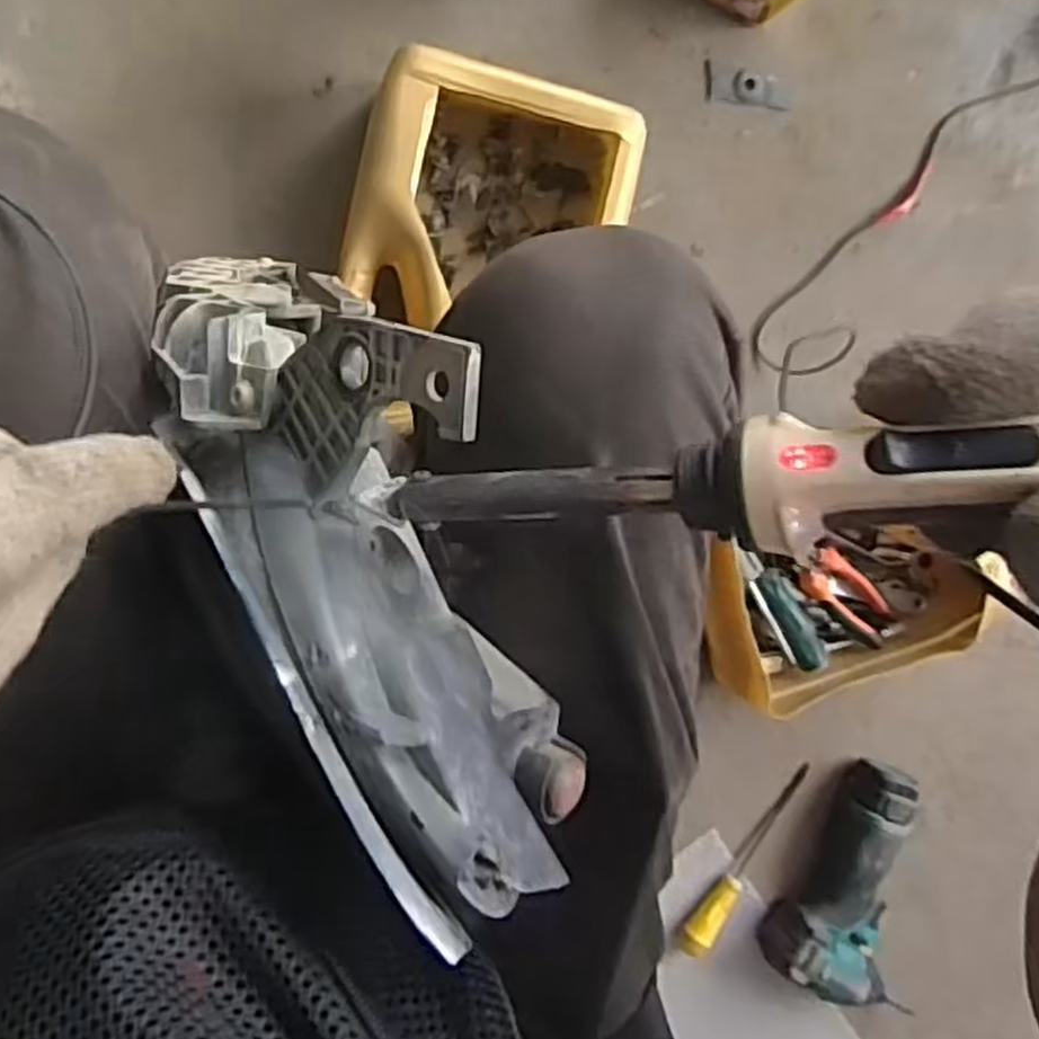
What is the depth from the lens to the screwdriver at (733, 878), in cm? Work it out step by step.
Edges: (809, 764), (673, 946)
Actual size across the line of sight: about 20.2 cm
Apparent size = sqrt((809 - 673)^2 + (946 - 764)^2) = 227 px
Focal length: about 900 px
Distance from the camera = focal length * actual size / apparent size = 900 * 20.2 / 227 = 80.1 cm
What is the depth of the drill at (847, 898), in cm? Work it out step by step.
Edges: (863, 759), (825, 1001)
Actual size across the line of sight: about 22.0 cm
Apparent size = sqrt((863 - 825)^2 + (1001 - 759)^2) = 245 px
Distance from the camera = focal length * actual size / apparent size = 900 * 22.0 / 245 = 80.8 cm
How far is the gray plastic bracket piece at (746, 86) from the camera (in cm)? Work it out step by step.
Edges: (704, 79), (788, 94)
Actual size across the line of sight: about 7.4 cm
Apparent size = sqrt((788 - 704)^2 + (94 - 79)^2) = 85 px
Distance from the camera = focal length * actual size / apparent size = 900 * 7.4 / 85 = 78.4 cm
